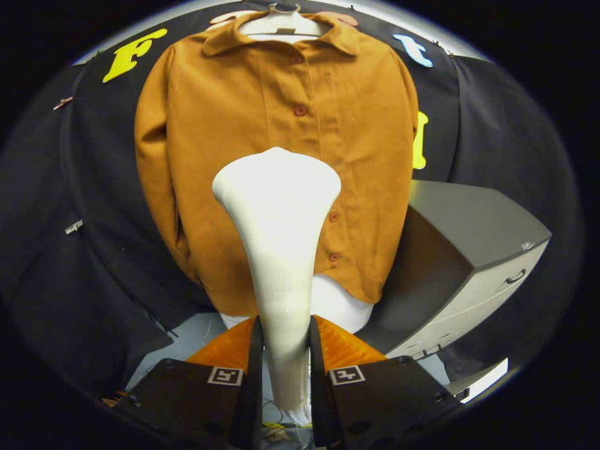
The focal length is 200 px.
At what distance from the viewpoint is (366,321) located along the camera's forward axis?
43.2 centimetres

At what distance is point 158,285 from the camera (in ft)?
3.102

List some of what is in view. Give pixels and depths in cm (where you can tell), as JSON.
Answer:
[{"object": "white garment steamer", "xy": [277, 207]}, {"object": "white hanger", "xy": [283, 23]}, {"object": "grey cabinet", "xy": [470, 263]}, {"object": "brown button-up jacket", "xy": [232, 144], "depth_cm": 23.4}]

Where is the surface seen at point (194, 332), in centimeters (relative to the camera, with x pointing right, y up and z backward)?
(-75.3, -88.7, -114.1)

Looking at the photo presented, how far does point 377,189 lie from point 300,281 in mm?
224

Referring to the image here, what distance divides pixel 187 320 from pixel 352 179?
1.582 metres

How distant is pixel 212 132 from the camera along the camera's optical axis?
8.63 inches

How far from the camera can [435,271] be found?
0.237 m

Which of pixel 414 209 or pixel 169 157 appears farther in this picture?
pixel 414 209

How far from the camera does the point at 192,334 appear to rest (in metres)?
1.122

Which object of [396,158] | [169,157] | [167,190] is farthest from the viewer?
[396,158]

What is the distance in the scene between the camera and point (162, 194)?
0.244m

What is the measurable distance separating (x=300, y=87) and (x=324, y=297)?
15.64 inches

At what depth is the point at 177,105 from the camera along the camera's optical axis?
184 mm

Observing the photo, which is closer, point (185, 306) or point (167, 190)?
point (167, 190)

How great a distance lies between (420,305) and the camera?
26.9cm

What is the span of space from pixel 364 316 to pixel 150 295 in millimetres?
1200

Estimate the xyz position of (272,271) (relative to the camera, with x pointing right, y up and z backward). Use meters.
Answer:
(-0.018, -0.034, -0.126)
